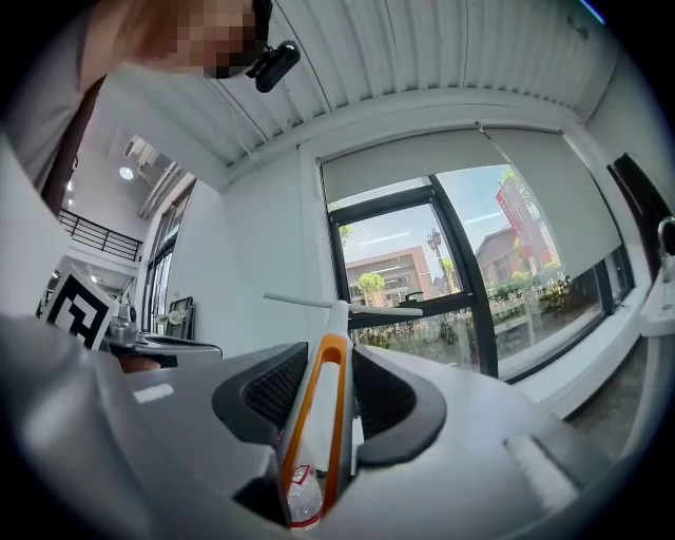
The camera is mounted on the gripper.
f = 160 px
Is the point at (x=353, y=205) nearer the camera than the point at (x=455, y=328), or is it the reverse? point at (x=455, y=328)
Who is nearer to the camera, the point at (x=339, y=253) or the point at (x=304, y=322)? point at (x=304, y=322)
How much greater is the camera distance to the point at (x=239, y=254) than to the point at (x=455, y=197), in inches? Leave out the unit. 9.4
How far away from the viewer does the point at (x=243, y=382) sit, in inches? Leave out the unit. 1.9
